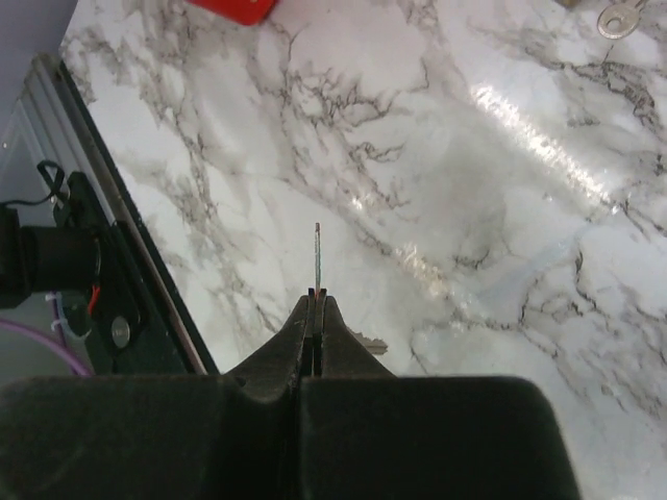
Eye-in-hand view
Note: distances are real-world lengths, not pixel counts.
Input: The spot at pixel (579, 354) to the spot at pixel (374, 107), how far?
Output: 171 mm
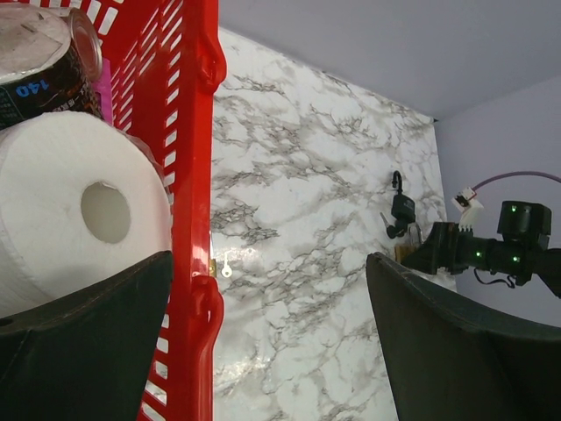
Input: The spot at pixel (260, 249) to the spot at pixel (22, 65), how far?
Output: 362 mm
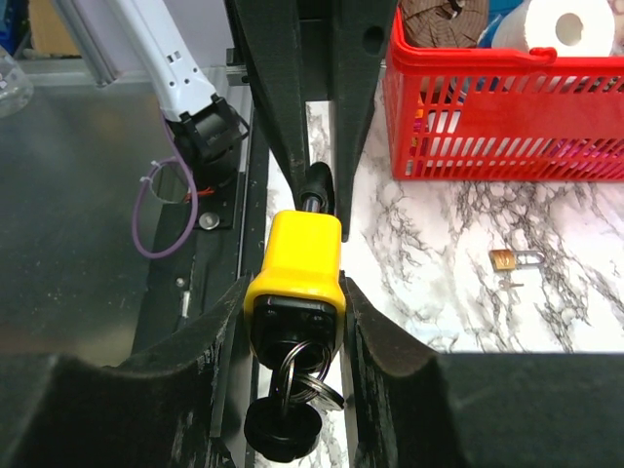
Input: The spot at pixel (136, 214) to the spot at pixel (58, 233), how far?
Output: 118 mm
